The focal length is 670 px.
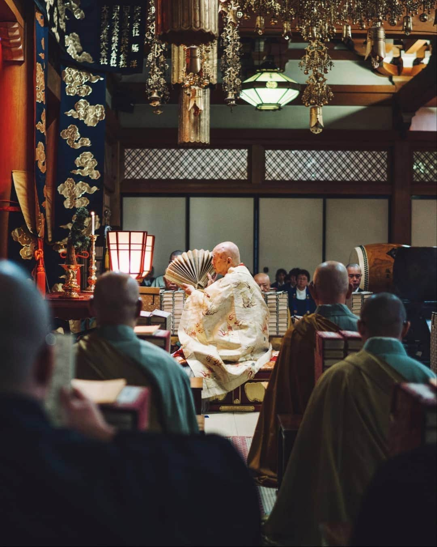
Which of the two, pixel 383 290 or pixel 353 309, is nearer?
pixel 353 309

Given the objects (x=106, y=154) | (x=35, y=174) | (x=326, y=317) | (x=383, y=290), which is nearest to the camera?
(x=326, y=317)

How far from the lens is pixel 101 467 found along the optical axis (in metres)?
1.08

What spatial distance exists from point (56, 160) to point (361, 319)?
4509mm

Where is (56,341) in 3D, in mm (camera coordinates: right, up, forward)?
(-307, -129, 1260)

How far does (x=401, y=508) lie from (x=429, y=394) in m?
0.39

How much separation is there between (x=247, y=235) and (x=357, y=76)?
9.12ft

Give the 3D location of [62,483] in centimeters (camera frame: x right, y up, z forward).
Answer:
(-24, -33, 104)

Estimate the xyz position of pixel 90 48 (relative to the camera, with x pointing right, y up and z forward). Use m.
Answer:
(-1.13, 1.99, 5.88)

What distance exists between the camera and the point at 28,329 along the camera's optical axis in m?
1.09

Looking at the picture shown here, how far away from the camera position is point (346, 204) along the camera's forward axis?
377 inches

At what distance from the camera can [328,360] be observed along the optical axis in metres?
2.70

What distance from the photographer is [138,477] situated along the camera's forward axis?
110cm

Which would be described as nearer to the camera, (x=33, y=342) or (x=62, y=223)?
(x=33, y=342)

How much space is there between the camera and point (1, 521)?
1.04 meters

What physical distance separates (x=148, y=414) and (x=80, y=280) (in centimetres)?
492

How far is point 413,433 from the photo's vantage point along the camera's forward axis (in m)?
1.56

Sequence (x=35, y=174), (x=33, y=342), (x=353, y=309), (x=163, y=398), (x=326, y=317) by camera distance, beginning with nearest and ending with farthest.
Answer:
(x=33, y=342)
(x=163, y=398)
(x=326, y=317)
(x=35, y=174)
(x=353, y=309)

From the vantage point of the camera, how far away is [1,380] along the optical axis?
107 cm

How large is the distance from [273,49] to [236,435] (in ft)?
19.0

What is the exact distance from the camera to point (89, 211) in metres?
5.91

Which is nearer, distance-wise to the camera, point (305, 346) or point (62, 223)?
point (305, 346)

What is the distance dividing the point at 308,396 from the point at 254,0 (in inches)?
107
